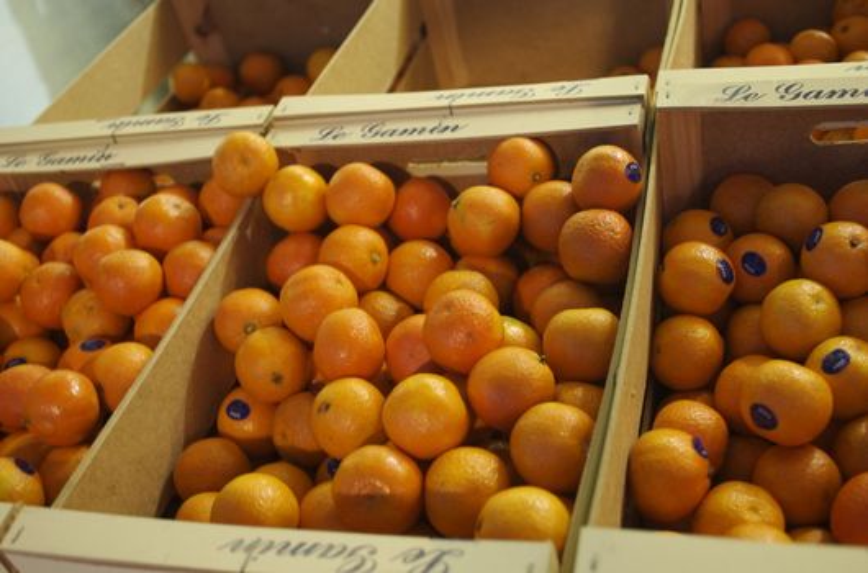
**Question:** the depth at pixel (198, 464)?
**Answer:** 110.4 centimeters

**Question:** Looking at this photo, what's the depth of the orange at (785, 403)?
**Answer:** 93.9 centimeters

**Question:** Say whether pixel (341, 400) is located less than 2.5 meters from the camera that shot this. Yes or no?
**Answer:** yes

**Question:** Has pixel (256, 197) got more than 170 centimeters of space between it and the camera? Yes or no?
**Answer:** no

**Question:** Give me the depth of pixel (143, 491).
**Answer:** 109.4 centimeters

